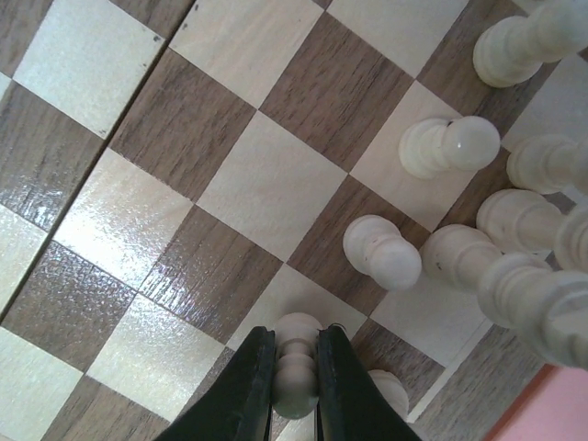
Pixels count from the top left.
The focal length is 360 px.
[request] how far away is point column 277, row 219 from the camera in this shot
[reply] 10.0 cm.
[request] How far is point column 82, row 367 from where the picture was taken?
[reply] 10.5 cm.
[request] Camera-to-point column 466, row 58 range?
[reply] 9.5 cm.
